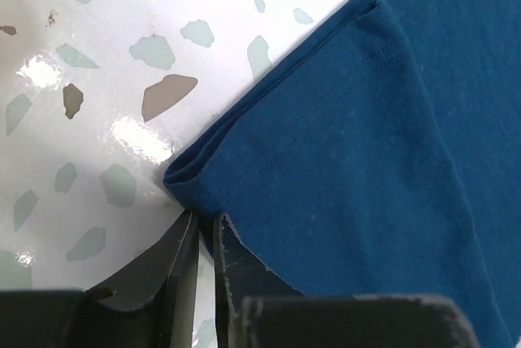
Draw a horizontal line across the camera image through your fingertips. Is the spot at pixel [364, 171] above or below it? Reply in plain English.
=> The spot at pixel [364, 171] appears above the fingertips in the camera image.
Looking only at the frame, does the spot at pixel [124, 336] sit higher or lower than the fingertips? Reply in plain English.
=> The spot at pixel [124, 336] is lower in the frame.
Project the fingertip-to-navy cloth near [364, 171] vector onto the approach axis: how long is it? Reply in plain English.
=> I'd say 4.1 centimetres.
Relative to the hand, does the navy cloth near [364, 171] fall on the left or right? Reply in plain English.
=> Right, no doubt.
